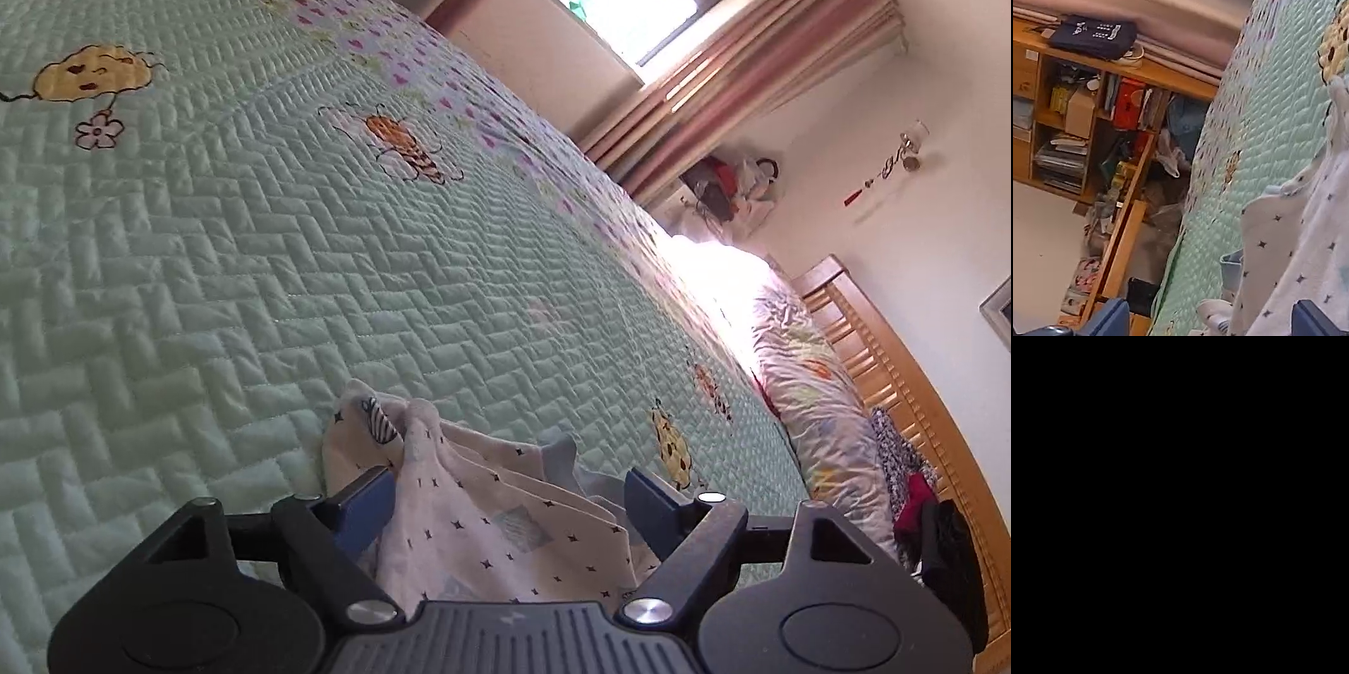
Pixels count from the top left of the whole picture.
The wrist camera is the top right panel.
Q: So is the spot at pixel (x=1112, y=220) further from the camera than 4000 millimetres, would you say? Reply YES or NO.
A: NO
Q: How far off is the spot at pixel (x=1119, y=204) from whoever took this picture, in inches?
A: 88.8 inches
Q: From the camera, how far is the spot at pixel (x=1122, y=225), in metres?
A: 2.105 metres
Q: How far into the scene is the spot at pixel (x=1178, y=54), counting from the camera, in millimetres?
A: 2395 millimetres
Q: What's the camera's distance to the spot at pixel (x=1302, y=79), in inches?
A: 16.1 inches
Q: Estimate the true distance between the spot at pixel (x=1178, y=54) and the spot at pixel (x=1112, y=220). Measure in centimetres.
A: 92.2 centimetres
